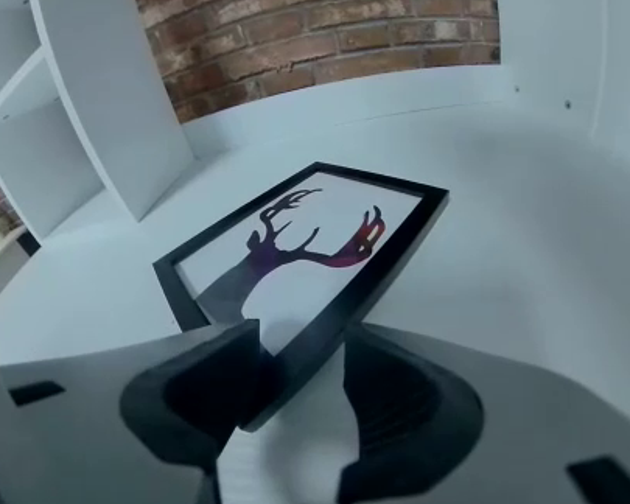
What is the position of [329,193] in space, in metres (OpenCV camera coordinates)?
(0.013, -0.054, 0.212)

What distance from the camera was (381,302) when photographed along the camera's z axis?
136mm

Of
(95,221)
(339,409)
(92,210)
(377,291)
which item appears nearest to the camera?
(339,409)

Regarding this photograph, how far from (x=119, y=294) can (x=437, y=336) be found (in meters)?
0.249

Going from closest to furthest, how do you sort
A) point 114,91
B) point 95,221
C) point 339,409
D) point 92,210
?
1. point 339,409
2. point 114,91
3. point 95,221
4. point 92,210

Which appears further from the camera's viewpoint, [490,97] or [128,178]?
[490,97]

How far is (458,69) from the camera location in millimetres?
337

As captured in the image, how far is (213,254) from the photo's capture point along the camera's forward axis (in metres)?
0.182

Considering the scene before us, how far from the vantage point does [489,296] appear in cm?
12.1

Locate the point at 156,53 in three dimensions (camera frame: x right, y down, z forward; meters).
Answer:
(-0.345, -0.412, 0.328)

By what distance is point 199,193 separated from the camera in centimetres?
29.5

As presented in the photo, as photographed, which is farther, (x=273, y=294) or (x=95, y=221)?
(x=95, y=221)

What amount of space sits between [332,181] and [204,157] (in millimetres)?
326

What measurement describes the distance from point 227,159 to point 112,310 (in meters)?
0.302

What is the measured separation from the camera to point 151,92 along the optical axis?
0.934 feet

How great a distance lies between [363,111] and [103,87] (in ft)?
1.396

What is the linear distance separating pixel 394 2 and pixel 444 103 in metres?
0.244

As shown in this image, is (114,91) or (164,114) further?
(164,114)

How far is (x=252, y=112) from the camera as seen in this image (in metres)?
0.381

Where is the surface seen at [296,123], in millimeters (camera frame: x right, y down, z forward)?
(-35, -241, 399)

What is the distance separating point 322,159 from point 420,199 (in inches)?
6.27

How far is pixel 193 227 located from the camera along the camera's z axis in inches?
9.23

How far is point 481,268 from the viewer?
0.135m
